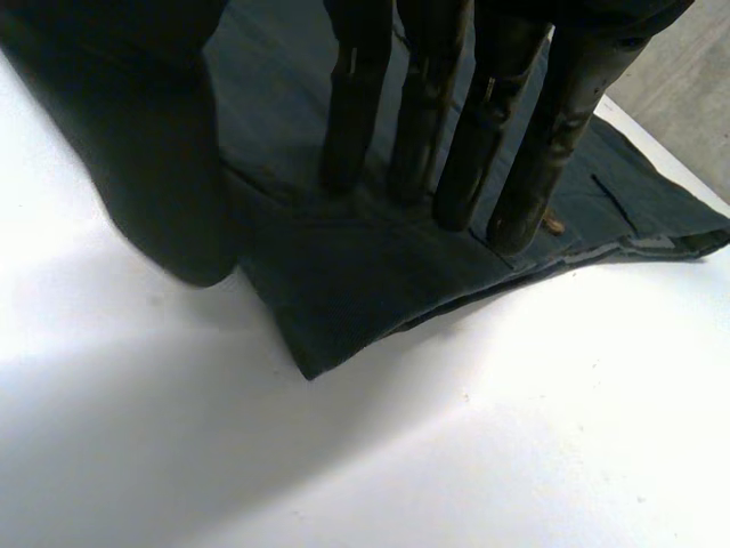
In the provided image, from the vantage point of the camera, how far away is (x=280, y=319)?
132 mm

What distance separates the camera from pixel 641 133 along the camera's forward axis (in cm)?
62.8

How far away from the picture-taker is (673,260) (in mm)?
295

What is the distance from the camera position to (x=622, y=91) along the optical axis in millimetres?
666

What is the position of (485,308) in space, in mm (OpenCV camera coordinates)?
(49, 15, 178)

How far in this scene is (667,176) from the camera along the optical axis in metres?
0.555

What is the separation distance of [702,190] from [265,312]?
25.99 inches

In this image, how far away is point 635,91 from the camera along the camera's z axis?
0.654m

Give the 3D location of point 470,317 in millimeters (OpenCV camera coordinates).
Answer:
(42, 18, 171)

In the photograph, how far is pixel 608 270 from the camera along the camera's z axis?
247 mm

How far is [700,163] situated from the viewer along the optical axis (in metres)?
0.607

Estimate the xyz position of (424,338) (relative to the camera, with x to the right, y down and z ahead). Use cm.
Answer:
(2.2, 2.3, 15.4)

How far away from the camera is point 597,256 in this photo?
0.815 feet
